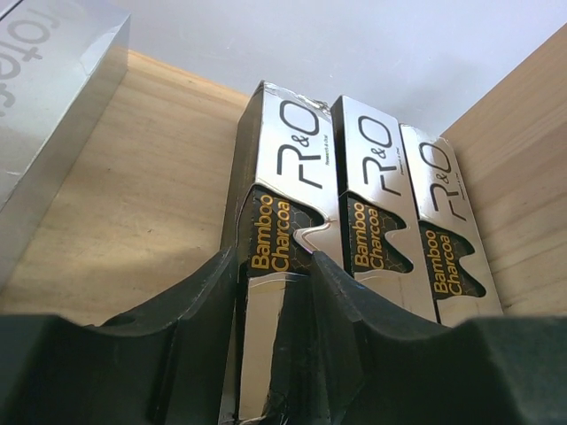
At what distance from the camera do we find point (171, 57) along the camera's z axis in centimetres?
42.1

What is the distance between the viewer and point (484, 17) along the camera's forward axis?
0.45 meters

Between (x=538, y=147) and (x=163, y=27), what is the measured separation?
1.252 feet

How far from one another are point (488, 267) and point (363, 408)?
0.17 meters

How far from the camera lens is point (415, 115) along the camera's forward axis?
0.60m

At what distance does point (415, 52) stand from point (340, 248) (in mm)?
429

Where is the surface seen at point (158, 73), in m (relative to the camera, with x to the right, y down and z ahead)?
(-0.079, -0.095, 0.231)

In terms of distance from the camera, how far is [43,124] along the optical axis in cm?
14.0

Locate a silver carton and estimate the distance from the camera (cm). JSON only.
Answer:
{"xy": [44, 106], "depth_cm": 14.4}

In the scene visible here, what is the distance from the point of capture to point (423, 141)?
0.24 meters

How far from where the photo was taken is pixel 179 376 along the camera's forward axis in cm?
6.6

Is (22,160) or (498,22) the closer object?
(22,160)

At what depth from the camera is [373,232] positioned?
7.08 inches

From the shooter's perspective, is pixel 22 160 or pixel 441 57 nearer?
pixel 22 160

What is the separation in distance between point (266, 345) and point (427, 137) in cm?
19.4

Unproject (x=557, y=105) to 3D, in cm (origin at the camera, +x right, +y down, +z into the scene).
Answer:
(15.7, -6.2, 19.2)

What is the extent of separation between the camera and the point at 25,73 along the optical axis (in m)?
0.15

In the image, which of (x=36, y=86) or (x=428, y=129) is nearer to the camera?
(x=36, y=86)
